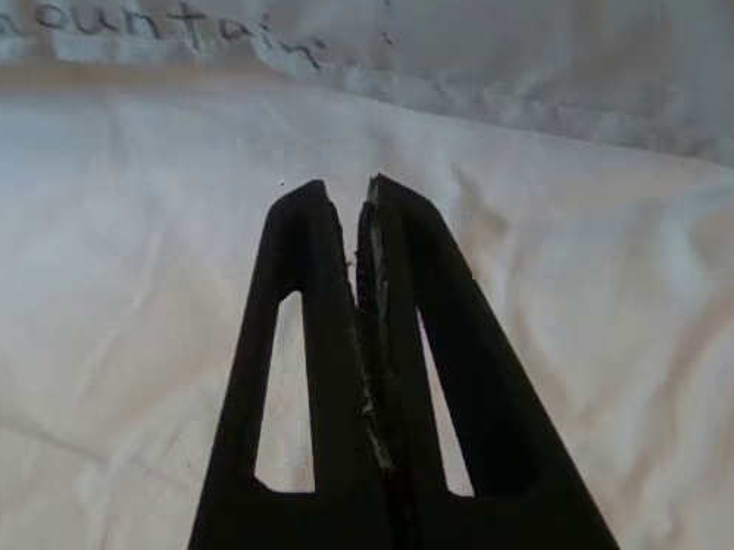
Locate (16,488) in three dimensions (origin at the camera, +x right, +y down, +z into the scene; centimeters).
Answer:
(-16.1, 9.9, 42.8)

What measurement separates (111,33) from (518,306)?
20.8 centimetres

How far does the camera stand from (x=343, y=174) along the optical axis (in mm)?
430

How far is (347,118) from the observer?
43.1 cm

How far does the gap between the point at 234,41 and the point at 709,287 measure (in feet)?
0.70

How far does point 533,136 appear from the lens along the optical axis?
41.1cm

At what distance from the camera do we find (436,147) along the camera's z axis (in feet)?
1.38

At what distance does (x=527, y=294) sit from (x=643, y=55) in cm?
10.7

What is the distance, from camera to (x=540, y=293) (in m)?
0.40

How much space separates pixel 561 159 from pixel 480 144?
0.113 ft

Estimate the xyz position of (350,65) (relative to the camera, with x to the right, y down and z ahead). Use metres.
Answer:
(-0.007, -0.084, 0.380)

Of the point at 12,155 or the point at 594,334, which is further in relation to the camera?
the point at 12,155

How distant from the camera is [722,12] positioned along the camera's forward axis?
0.33m

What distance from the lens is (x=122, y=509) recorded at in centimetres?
41.6

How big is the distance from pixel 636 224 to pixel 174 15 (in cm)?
20.6

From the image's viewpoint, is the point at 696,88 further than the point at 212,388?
No

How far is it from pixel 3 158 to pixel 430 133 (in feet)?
0.70

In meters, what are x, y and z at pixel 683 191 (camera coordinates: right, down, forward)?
(0.126, -0.034, 0.392)

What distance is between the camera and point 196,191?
17.24 inches

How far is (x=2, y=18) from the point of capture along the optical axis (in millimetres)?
403
